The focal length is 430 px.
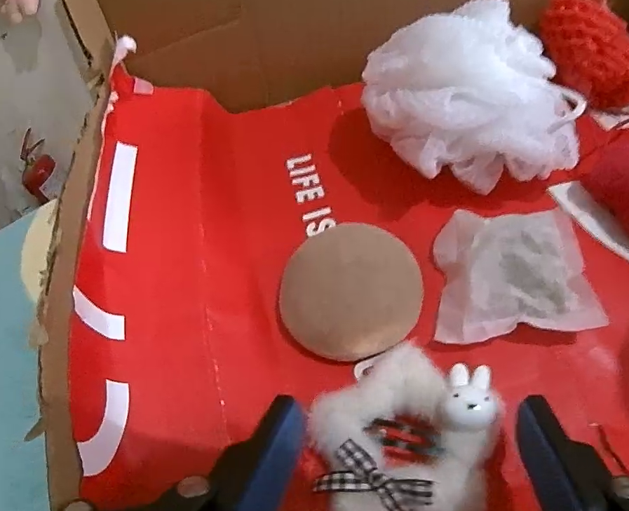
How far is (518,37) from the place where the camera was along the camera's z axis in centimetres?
15.3

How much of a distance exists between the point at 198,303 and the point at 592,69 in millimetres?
233

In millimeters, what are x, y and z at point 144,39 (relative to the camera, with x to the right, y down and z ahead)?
(-94, -112, 193)

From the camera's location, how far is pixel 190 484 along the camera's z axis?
0.076 metres

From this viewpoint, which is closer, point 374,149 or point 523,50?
point 523,50

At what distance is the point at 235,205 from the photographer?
19.4cm

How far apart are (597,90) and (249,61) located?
7.79 inches

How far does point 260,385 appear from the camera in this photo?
5.54 inches

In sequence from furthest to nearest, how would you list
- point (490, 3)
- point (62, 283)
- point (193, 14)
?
1. point (193, 14)
2. point (490, 3)
3. point (62, 283)

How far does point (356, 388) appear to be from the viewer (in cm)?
12.8

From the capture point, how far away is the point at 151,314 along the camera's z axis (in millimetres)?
142

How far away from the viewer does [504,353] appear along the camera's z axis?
0.442 feet

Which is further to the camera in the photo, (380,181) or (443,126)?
(380,181)

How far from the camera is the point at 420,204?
18.0cm

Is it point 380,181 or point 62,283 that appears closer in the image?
point 62,283

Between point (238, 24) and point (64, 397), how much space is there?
0.623ft

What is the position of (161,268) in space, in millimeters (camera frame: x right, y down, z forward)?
(-57, 4, 154)

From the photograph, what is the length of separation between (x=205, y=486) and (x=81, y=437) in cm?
4.3

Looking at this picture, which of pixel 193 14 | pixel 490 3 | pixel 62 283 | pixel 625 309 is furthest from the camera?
pixel 193 14

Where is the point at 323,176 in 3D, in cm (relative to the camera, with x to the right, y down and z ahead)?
(0.4, -3.7, 20.3)

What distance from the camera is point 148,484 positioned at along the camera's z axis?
10.5 cm

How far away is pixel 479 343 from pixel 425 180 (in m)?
0.082
